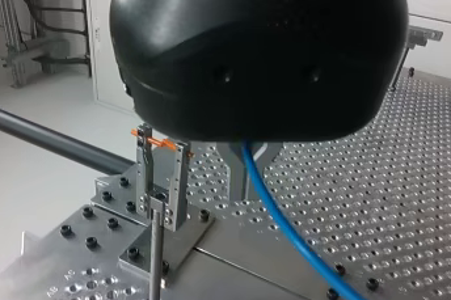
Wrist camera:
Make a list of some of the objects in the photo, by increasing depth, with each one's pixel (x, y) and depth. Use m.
- black bolt: [133, 253], 0.354 m
- black bolt: [372, 284], 0.361 m
- black bolt: [91, 243], 0.366 m
- black bolt: [66, 231], 0.374 m
- black bolt: [112, 223], 0.390 m
- black bolt: [203, 214], 0.410 m
- white cabinet: [108, 84], 1.883 m

